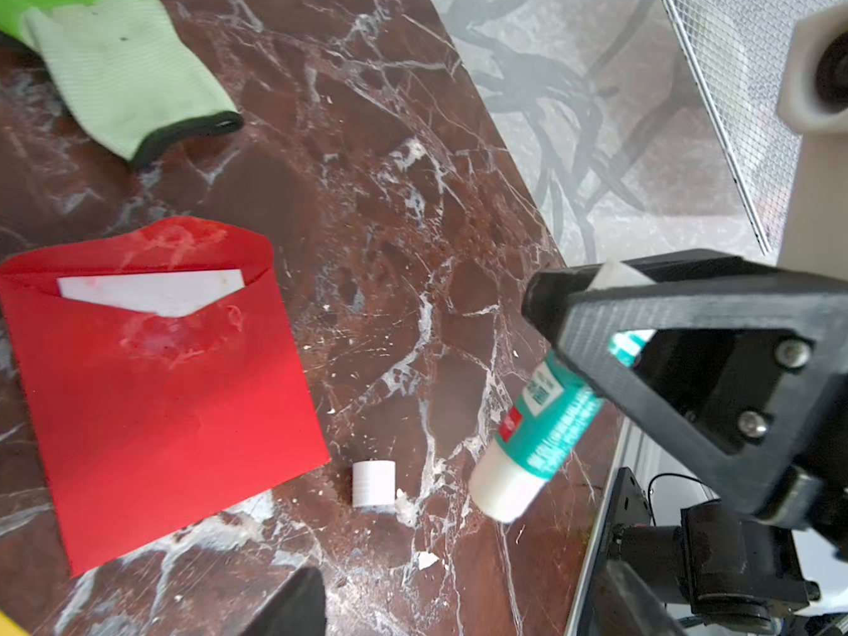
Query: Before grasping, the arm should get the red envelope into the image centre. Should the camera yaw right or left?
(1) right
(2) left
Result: (2) left
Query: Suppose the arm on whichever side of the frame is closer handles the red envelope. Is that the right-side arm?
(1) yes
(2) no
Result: (2) no
